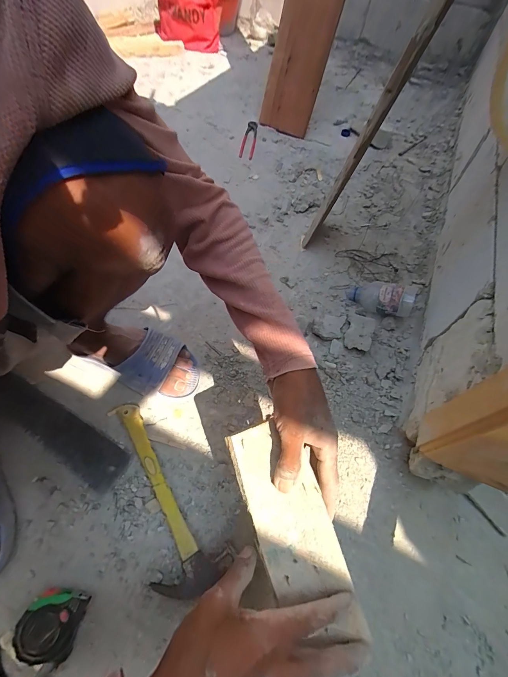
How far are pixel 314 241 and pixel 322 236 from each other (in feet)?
0.086

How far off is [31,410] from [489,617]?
731 mm

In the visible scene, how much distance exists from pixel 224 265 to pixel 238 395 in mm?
269

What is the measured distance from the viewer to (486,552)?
0.418 metres

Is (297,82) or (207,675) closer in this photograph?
(207,675)

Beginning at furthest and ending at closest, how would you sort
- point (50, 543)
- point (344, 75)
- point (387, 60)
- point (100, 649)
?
point (387, 60) → point (344, 75) → point (50, 543) → point (100, 649)

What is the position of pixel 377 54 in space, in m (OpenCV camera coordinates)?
(0.607, -1.395, 1.506)

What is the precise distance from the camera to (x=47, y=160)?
147 millimetres

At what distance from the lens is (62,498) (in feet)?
1.387

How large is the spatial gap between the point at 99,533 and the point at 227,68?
1731 millimetres

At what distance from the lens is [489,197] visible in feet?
1.841

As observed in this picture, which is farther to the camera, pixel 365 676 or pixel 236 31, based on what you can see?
pixel 236 31

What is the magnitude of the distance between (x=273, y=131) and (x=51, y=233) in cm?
107.1

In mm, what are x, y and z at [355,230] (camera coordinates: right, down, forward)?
(269, -285, 794)

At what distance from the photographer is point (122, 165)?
6.86 inches

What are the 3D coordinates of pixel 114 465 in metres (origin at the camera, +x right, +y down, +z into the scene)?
(-0.215, 0.198, 0.448)

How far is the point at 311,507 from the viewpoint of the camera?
29.3 cm

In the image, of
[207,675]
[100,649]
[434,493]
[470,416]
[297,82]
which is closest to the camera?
[207,675]

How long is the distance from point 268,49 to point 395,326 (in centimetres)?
152.3

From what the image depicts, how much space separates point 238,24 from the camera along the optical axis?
1.580 metres

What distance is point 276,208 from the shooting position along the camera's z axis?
0.832 m

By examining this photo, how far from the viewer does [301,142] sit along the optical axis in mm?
1036

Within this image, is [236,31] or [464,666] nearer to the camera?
[464,666]
